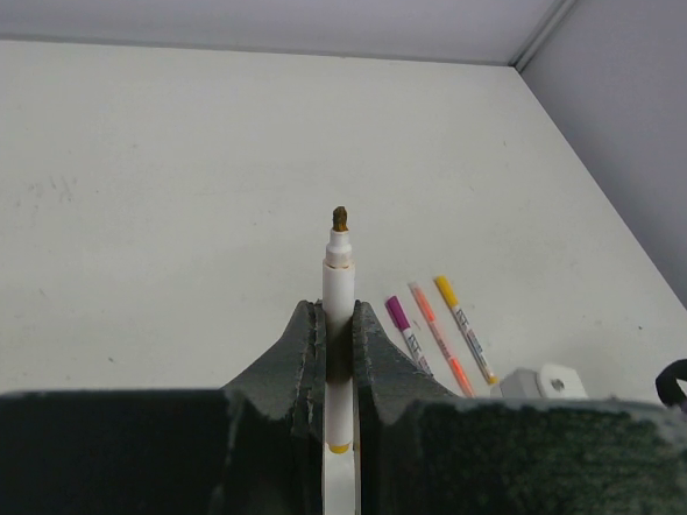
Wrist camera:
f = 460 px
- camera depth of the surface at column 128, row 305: 43.5 centimeters.
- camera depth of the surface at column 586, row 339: 61.2 centimeters.
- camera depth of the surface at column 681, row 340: 67.6 centimeters.
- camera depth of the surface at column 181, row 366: 42.4 centimeters.
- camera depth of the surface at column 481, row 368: 53.0 centimeters.
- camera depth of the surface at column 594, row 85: 83.9 centimeters.
